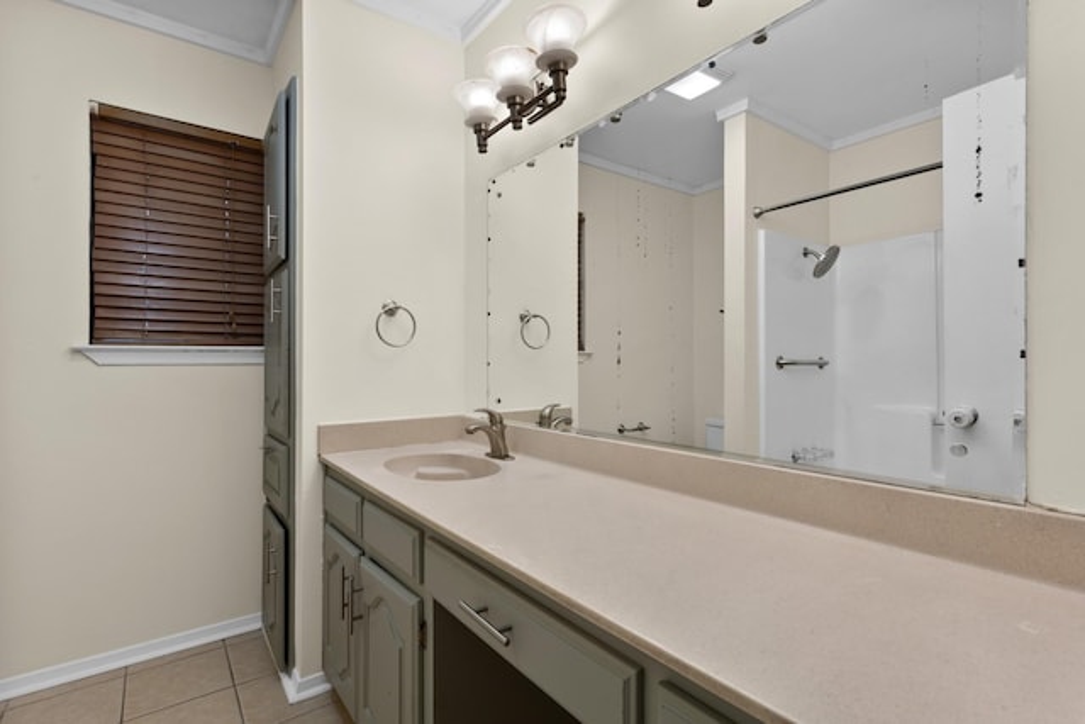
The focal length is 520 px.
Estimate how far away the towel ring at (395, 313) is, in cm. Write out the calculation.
Edge pixels: (396, 301), (396, 348)
Physical size ≈ 18.1 cm
Apparent size = 348 - 301 = 47 px
Distance from the camera = focal length · physical size / apparent size = 520 · 18.1 / 47 = 200.3 cm
